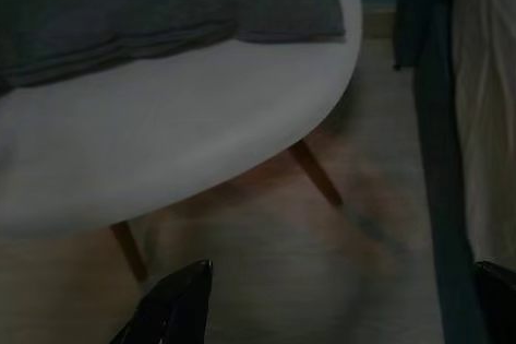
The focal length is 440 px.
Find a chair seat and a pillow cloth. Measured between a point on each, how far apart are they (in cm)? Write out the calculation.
Chair seat: pixel (96, 150), depth ≈ 39.0 cm
Pillow cloth: pixel (40, 20), depth ≈ 34.1 cm
Difference across the image ≈ 9.7 cm
Depth difference = 39.0 - 34.1 = 4.9 cm
Total distance = sqrt(difference across the image^2 + depth difference^2) = sqrt(9.7^2 + 4.9^2) = 10.9 cm
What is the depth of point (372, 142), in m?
0.84
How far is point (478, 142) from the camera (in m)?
0.48
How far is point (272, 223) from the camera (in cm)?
82.0
